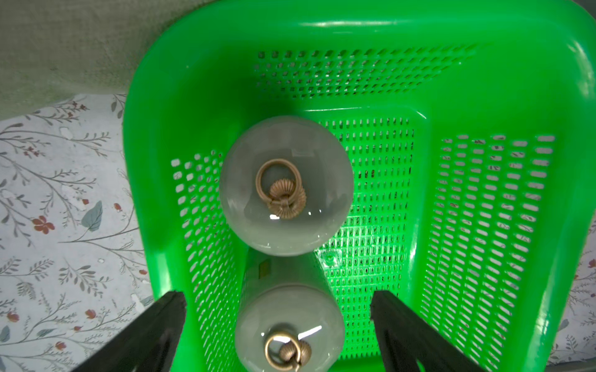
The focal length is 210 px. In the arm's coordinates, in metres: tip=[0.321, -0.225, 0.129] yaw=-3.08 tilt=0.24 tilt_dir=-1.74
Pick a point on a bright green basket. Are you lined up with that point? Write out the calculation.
Bright green basket: pixel (452, 93)
Where the gripper would land: (277, 207)
Error right in the picture ≈ 0.134 m
Error up in the picture ≈ 0.096 m
Picture right, in the arm's axes = (cos(yaw), sin(yaw)) = (cos(-3.08), sin(-3.08)) = (-0.998, -0.062)
Picture up, in the arm's axes = (-sin(yaw), cos(yaw)) = (0.062, -0.998)
Move = error right × picture right + error up × picture up = 0.134 × (-0.998, -0.062) + 0.096 × (0.062, -0.998) = (-0.128, -0.104) m
Target = tip + move = (0.321, -0.225) + (-0.128, -0.104) = (0.193, -0.329) m
Distance to move = √((-0.128)² + (-0.104)²) = 0.165 m
Lined up (within 0.02 m)? 0.165 ≥ 0.02, so no
